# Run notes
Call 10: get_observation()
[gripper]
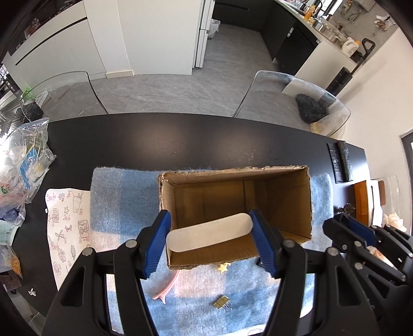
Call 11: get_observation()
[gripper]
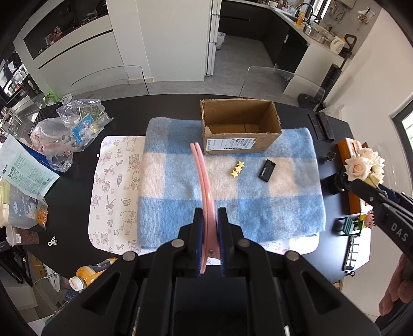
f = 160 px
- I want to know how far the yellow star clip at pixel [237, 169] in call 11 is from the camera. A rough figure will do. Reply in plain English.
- Its depth is about 451 millimeters.
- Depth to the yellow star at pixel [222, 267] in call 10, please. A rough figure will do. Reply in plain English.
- I'd say 262 millimeters.
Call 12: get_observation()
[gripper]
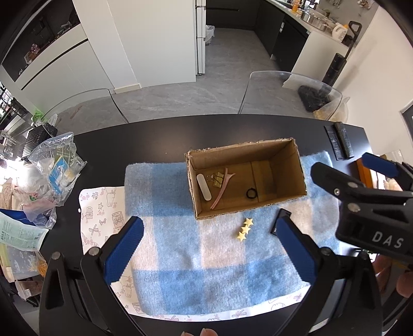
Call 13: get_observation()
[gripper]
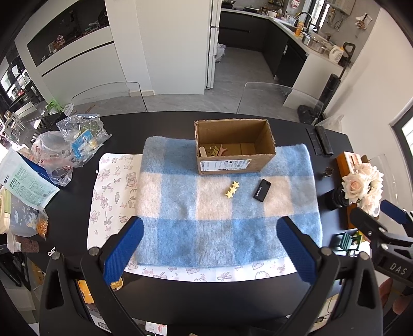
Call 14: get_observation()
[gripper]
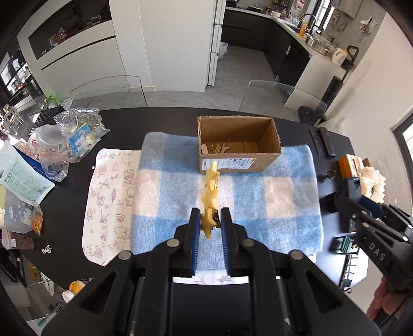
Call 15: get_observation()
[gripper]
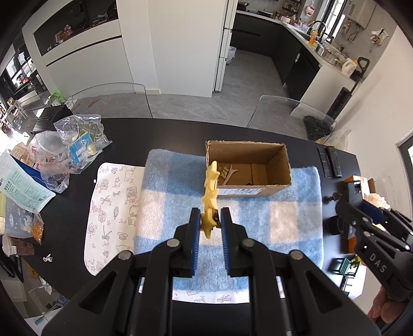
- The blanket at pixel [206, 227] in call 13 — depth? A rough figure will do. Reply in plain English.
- Depth: 415 millimeters.
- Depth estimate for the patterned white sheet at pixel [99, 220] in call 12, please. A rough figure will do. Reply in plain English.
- The patterned white sheet at pixel [99, 220] in call 12 sits about 359 millimeters away.
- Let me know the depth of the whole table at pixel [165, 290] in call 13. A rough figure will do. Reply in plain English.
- About 355 millimeters.
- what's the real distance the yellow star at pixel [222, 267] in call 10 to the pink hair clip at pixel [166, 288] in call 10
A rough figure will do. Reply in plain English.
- roughly 118 millimeters
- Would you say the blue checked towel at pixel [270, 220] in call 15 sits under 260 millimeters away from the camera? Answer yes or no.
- No.
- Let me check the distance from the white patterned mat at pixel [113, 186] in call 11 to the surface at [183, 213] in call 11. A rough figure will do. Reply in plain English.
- They're about 250 millimeters apart.
